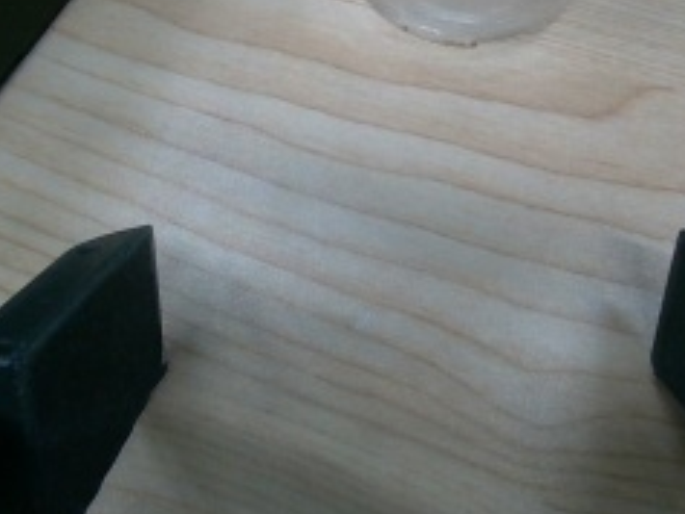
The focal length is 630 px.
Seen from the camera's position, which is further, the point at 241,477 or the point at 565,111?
the point at 565,111

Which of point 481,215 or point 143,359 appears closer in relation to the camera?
point 143,359

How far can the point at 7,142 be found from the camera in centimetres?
12.1

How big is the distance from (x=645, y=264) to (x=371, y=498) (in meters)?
0.061

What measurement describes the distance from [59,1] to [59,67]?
0.056 ft

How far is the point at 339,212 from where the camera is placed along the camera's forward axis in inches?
4.44

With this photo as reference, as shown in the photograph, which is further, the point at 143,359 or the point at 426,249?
the point at 426,249

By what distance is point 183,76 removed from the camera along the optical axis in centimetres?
12.7

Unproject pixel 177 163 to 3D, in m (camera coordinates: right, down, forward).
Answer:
(-0.031, -0.018, 0.118)

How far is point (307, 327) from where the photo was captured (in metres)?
0.104

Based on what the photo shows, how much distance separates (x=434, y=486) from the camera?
9.3cm

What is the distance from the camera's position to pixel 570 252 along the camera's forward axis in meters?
0.109

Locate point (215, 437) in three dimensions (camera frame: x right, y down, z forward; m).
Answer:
(-0.019, 0.027, 0.096)

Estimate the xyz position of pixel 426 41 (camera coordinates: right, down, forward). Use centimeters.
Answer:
(1.8, -4.5, 13.0)

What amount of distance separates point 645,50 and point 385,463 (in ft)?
0.325

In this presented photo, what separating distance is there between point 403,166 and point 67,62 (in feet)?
0.241

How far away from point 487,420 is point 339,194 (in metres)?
0.046

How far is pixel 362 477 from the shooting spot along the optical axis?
0.093 m

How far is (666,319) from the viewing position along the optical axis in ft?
0.286

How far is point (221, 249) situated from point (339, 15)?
6.0cm

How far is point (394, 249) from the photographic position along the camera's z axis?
10.9 cm
